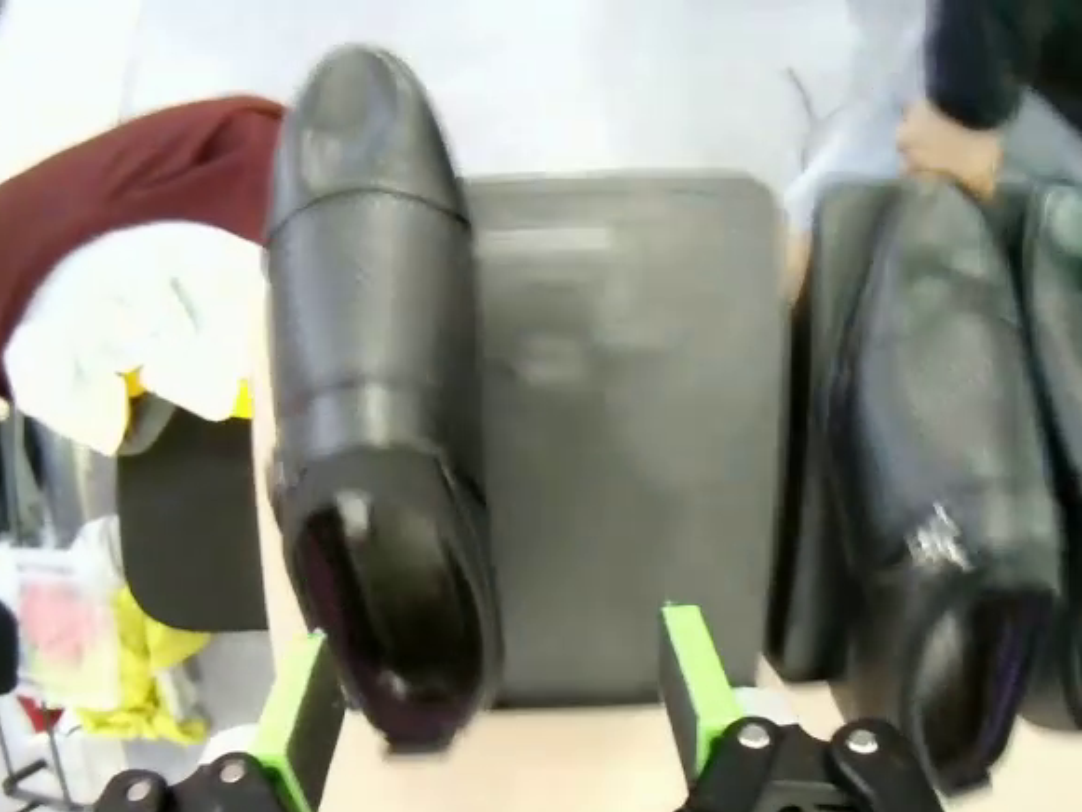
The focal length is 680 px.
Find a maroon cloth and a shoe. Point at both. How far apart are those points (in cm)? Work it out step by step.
Maroon cloth: at (116, 187), depth ~ 56.0 cm
Shoe: at (377, 373), depth ~ 21.2 cm
Offset across the image ~ 41.3 cm
Depth offset = 56.0 - 21.2 = 34.8 cm
Distance = sqrt(offset across the image**2 + depth offset**2) = sqrt(41.3**2 + 34.8**2) = 54.0 cm
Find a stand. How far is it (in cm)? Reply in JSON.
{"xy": [635, 429], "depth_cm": 28.5}
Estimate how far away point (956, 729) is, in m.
0.21
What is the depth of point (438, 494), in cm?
20.3
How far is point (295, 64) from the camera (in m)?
1.23
